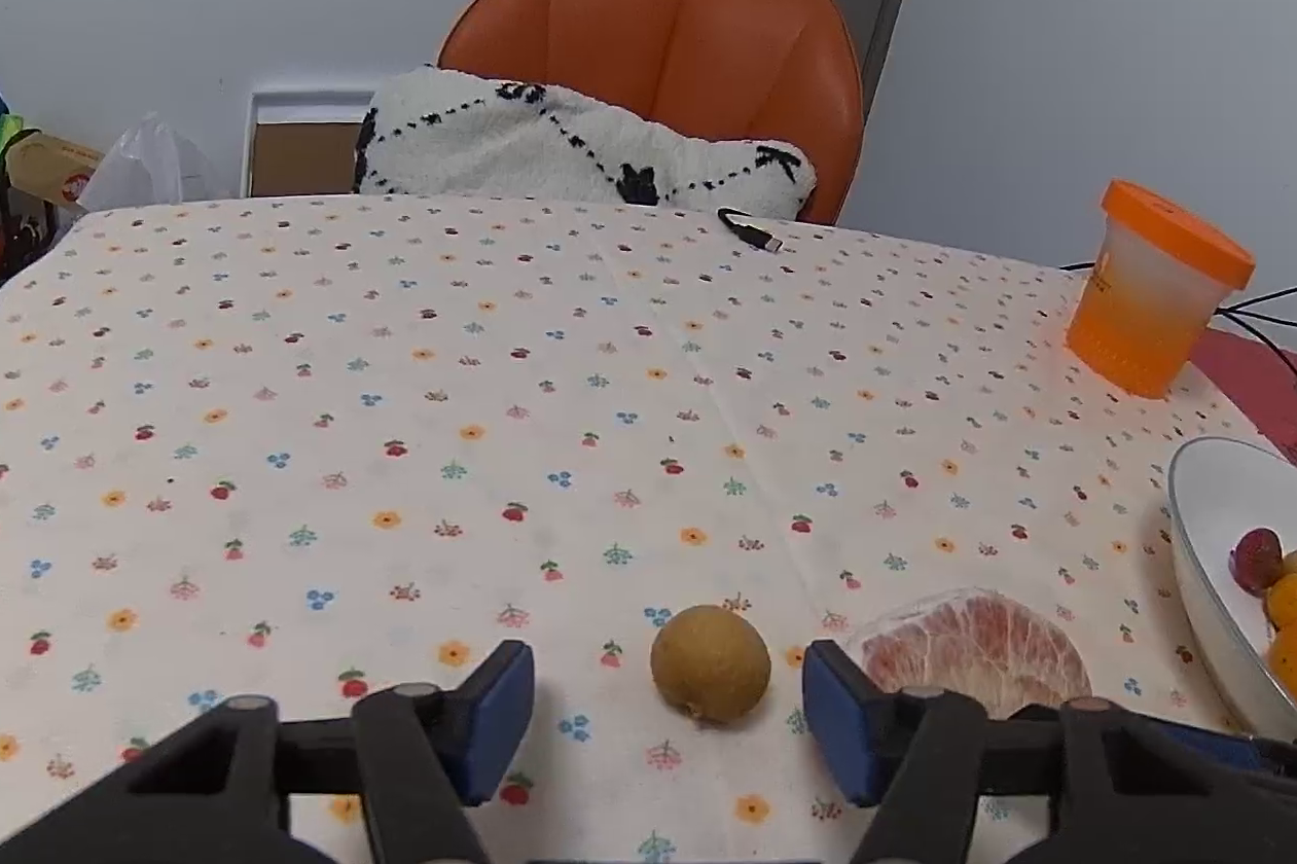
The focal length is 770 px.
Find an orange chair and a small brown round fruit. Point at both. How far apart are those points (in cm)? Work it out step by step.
Orange chair: pixel (668, 47), depth ≈ 77.2 cm
Small brown round fruit: pixel (708, 664), depth ≈ 16.2 cm
Difference across the image ≈ 52.6 cm
Depth difference = 77.2 − 16.2 = 61.0 cm
Straight-line distance = √(difference across the image² + depth difference²) = √(52.6² + 61.0²) = 80.5 cm
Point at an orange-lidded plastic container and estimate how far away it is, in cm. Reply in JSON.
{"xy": [1155, 294], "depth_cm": 35.0}
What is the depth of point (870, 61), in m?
1.518
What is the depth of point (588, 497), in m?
0.226
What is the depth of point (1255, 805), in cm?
5.8
